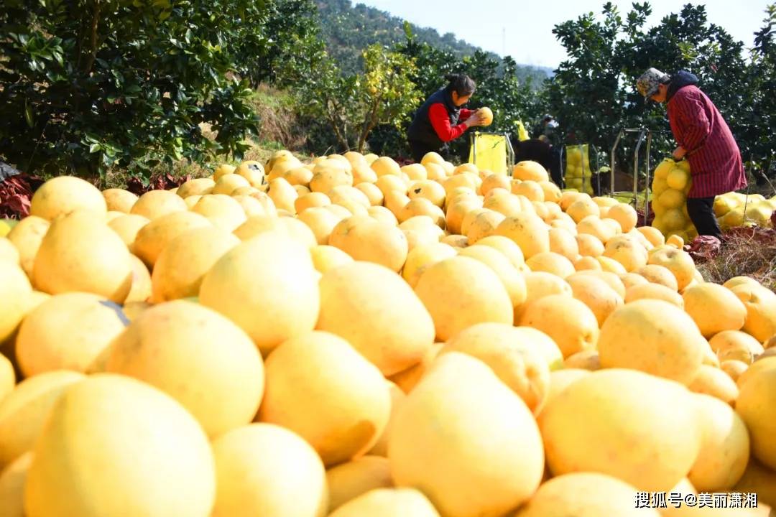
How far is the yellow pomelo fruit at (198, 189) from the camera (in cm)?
359.4
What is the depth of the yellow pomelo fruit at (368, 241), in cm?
239.5
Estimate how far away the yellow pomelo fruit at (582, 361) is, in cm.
189.3
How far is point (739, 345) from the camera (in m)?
2.391
